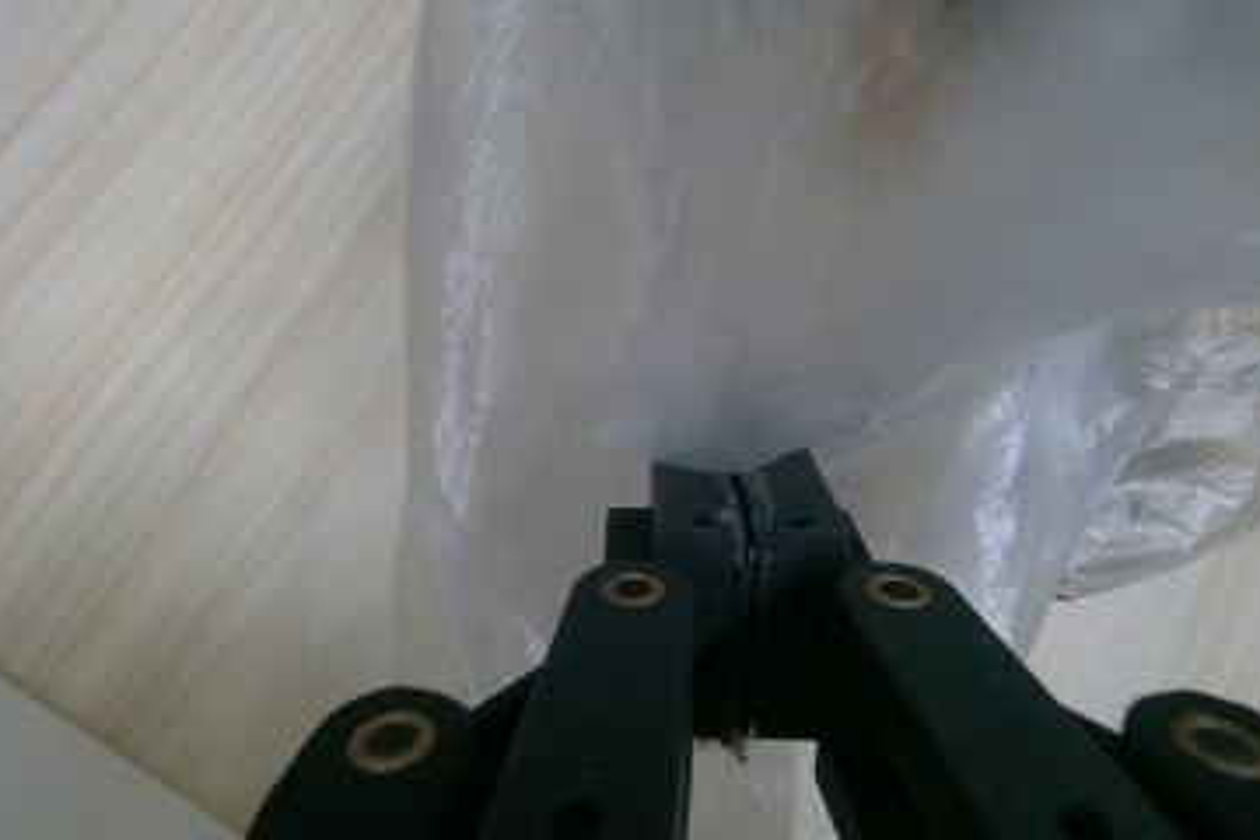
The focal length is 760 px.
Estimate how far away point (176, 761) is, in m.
0.14
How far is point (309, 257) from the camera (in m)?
0.16
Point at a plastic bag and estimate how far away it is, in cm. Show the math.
Position in the image: (855, 229)
Edges: (411, 348), (1230, 348)
Size in the image = 1230 - 411 = 819 px
Real size: about 17.1 cm
Distance from the camera = focal length * real size / size in the image = 760 * 17.1 / 819 = 15.9 cm
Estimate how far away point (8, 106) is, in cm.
16.5
